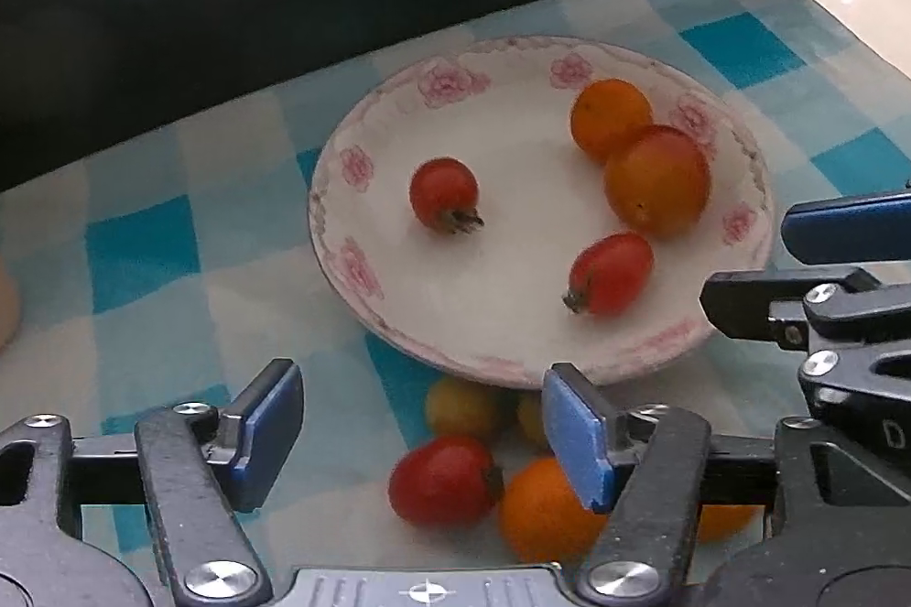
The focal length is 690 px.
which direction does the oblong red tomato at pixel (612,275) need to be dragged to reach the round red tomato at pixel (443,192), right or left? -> left
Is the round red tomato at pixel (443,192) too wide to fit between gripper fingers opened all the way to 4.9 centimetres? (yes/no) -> no
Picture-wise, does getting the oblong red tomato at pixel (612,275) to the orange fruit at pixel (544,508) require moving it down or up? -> down
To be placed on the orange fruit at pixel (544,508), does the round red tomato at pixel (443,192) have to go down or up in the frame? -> down
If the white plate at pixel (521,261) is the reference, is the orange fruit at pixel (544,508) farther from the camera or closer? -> closer
